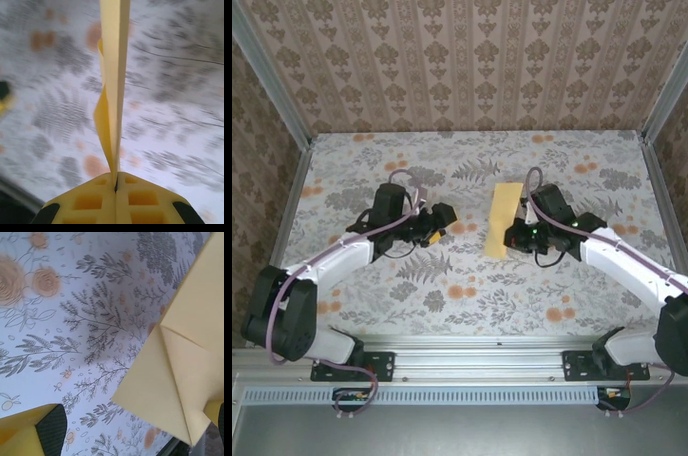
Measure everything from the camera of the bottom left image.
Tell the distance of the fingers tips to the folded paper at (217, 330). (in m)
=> 0.133 meters.
